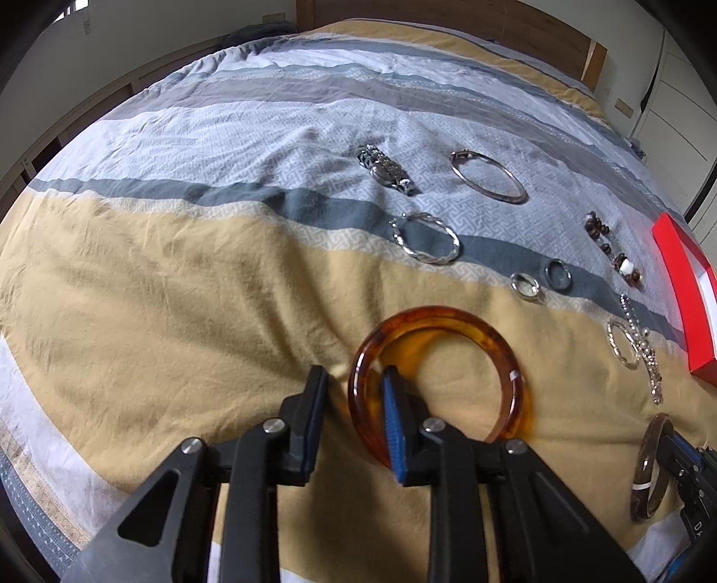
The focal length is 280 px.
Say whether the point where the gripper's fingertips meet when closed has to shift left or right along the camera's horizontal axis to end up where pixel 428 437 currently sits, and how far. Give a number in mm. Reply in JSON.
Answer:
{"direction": "right", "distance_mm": 22}

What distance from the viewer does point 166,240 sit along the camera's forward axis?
0.449ft

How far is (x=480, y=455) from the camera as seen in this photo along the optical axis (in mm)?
68

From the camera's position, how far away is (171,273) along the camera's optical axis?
125mm

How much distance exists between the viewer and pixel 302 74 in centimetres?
34.5

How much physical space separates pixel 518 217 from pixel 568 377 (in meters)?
0.11

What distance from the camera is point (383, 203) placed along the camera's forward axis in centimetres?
16.1

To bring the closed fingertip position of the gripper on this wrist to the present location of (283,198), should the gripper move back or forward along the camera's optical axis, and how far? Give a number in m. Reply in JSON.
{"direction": "forward", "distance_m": 0.027}

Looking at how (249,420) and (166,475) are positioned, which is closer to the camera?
(166,475)

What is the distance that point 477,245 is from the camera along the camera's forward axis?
0.15 metres

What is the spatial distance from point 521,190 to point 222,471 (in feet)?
0.85

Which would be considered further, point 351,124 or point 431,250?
point 351,124

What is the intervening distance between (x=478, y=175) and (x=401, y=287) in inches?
5.28

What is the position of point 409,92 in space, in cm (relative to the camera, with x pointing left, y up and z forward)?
(-7.6, 29.0, 29.6)

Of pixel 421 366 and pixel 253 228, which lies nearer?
pixel 421 366

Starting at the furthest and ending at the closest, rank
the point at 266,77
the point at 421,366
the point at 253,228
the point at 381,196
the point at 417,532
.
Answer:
the point at 266,77 > the point at 381,196 > the point at 253,228 > the point at 421,366 > the point at 417,532

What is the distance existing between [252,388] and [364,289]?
66mm

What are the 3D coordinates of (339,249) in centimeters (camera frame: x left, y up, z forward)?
(0.8, 2.7, 14.0)

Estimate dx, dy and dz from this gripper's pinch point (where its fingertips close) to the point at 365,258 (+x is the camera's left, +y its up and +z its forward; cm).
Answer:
(-0.5, 5.7, 0.7)

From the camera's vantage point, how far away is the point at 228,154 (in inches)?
7.37

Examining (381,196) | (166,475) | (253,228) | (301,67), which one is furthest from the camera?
(301,67)

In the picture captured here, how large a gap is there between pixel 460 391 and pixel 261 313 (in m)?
0.09

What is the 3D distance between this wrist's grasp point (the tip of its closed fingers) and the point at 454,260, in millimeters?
79

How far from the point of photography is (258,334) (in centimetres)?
11.1

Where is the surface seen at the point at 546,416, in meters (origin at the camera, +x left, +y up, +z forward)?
(-0.087, -0.052, 0.095)

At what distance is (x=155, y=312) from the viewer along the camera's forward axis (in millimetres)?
115

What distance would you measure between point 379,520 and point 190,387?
93mm
